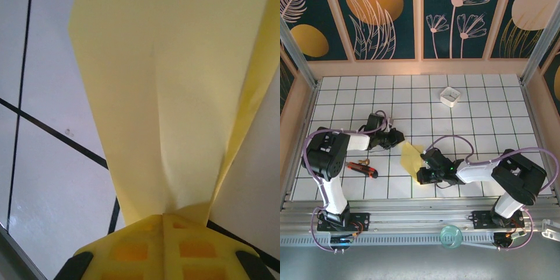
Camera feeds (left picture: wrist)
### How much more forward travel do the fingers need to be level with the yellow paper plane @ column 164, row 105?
1.9 centimeters.

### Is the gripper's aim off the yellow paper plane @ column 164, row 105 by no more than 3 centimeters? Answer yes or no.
No.

